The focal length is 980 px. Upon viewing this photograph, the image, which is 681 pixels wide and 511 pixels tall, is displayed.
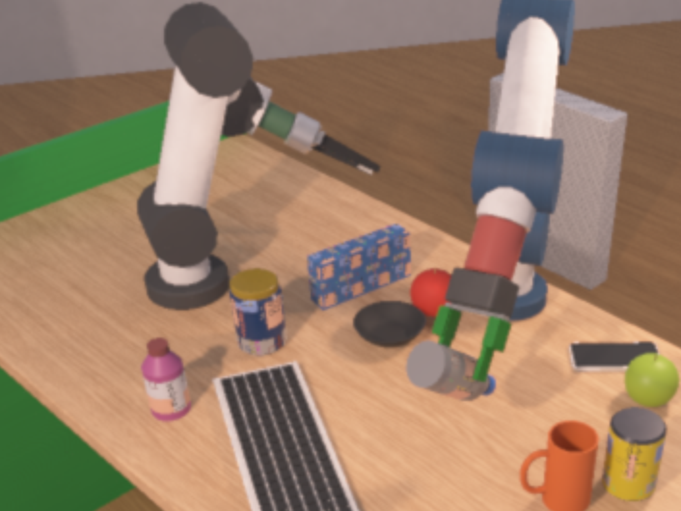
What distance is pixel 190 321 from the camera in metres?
1.68

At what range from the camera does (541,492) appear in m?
1.24

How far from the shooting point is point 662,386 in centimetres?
137.0

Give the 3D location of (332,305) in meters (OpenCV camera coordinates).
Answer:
(-0.012, 0.086, 1.686)

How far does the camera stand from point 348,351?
157.7 cm

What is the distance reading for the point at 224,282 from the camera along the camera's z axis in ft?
5.66

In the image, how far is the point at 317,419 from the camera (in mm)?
1418

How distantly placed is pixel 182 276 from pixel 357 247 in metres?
0.30

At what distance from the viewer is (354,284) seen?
1693 mm

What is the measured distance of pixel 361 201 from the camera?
2006mm

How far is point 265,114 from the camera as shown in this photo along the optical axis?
5.610 ft

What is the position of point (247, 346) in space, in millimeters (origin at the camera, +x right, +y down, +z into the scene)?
(-145, 144, 1571)

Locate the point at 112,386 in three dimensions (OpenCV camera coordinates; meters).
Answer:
(-0.345, 0.202, 1.536)
